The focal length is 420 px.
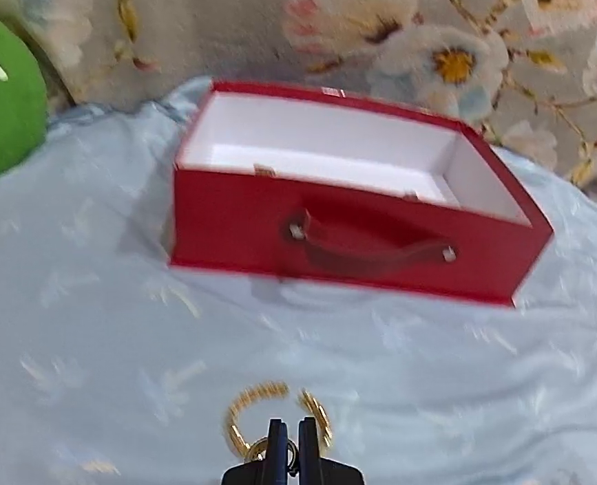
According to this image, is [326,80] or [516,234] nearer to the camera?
[516,234]

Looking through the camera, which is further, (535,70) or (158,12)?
(535,70)

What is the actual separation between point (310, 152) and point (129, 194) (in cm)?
24.0

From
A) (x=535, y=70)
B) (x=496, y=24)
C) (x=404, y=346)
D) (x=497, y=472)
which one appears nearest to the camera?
(x=497, y=472)

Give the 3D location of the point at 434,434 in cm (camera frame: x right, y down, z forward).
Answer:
(8.7, 11.9, 23.9)

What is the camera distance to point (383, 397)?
260 millimetres

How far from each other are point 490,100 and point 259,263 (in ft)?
1.727

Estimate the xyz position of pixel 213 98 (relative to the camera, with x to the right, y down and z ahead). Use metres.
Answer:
(-0.098, -0.173, 0.476)

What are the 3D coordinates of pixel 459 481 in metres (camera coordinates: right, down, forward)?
(0.099, 0.139, 0.211)

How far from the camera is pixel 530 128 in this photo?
2.148 ft

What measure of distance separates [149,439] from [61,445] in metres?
0.052

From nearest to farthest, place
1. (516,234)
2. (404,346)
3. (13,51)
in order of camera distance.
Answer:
(404,346)
(516,234)
(13,51)

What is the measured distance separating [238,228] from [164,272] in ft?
0.229

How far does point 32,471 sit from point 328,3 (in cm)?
60.2

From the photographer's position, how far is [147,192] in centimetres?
42.3

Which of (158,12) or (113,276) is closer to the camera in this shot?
(113,276)

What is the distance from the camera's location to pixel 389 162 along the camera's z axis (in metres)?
0.559

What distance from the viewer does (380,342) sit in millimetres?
304

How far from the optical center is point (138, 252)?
0.343 meters

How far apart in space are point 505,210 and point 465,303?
0.125 meters

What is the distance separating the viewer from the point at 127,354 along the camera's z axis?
0.830ft

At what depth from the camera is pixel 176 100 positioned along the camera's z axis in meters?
0.567

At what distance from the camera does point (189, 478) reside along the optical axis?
0.189 m
